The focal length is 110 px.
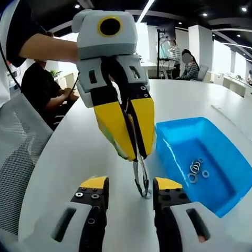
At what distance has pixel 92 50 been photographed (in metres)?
0.108

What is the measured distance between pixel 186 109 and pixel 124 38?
306 millimetres

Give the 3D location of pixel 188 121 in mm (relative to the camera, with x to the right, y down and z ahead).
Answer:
(117, -9, 185)

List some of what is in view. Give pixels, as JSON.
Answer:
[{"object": "tweezers", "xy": [141, 176]}]

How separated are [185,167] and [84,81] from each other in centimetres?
18.9

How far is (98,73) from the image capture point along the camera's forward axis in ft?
0.349

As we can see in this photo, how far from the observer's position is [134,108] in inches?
3.58

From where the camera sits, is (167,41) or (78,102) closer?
(78,102)

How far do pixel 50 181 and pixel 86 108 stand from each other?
0.933ft

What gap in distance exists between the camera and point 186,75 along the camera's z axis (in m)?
1.758

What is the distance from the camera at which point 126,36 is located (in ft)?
0.335

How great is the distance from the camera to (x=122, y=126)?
0.082 meters

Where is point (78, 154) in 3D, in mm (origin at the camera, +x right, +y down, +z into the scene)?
(-96, 57, 204)

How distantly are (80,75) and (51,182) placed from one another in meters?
0.181

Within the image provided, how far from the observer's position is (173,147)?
0.196 m

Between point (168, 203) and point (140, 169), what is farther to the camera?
point (140, 169)

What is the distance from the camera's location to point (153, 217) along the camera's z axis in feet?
0.334

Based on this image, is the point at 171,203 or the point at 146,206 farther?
the point at 146,206
